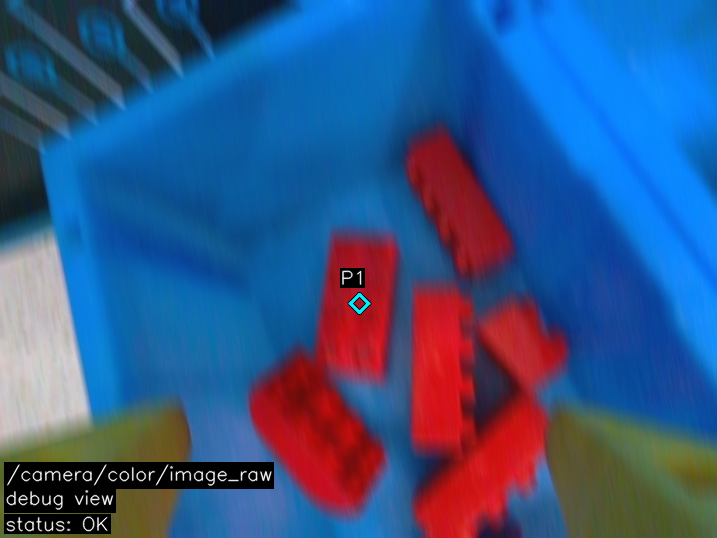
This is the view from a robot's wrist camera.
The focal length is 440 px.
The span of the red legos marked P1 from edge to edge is 3.3cm.
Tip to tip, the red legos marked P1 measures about 6.3cm.
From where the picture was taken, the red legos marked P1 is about 19.8cm away.
